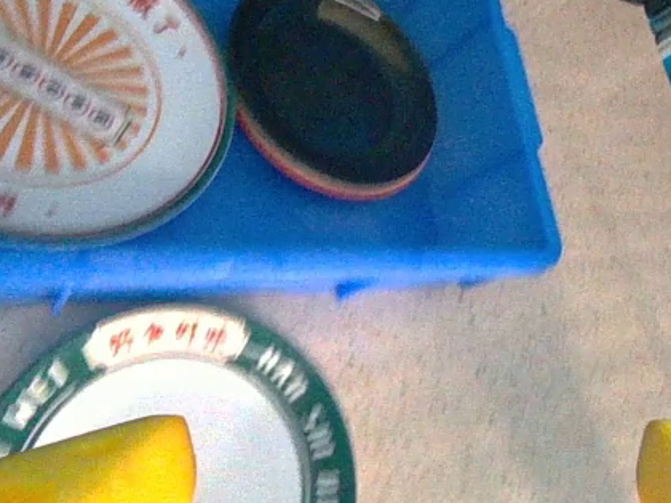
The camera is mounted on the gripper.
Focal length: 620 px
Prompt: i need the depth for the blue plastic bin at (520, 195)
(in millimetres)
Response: 378 mm

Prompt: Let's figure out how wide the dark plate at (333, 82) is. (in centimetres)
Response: 15 cm

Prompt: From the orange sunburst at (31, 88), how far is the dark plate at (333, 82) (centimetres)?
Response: 17 cm

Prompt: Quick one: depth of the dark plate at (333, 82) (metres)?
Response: 0.40 m

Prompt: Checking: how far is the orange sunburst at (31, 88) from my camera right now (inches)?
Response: 12 in

